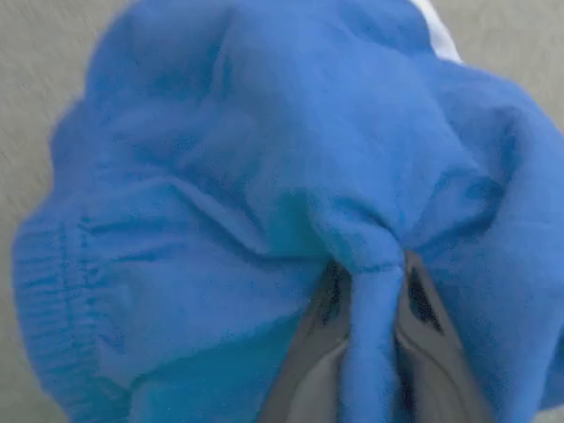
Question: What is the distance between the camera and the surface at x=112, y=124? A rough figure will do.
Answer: 14 cm

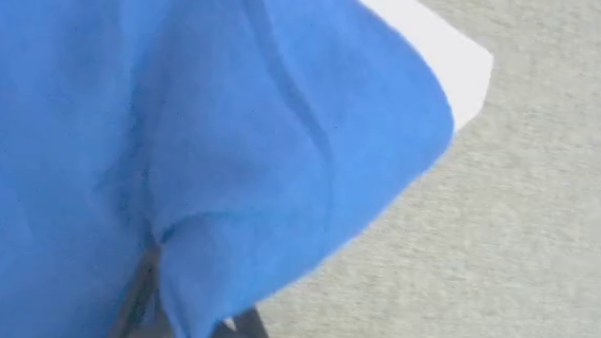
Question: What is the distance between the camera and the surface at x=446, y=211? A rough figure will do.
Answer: 20 cm

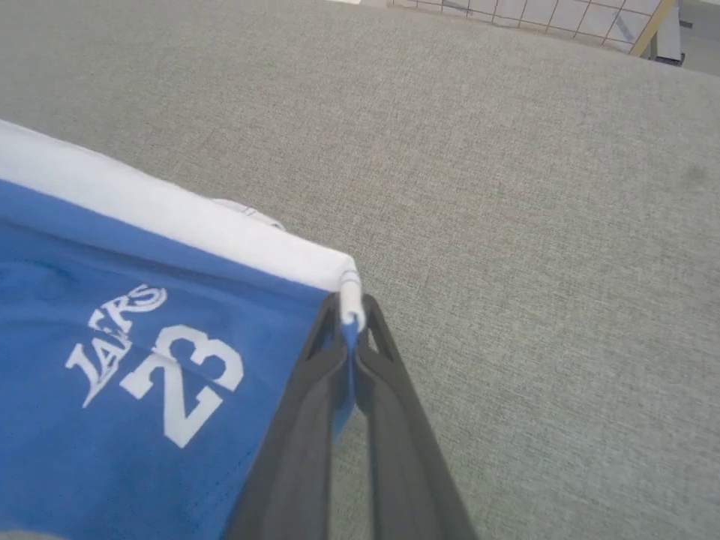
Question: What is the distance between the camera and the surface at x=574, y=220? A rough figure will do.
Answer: 18 cm

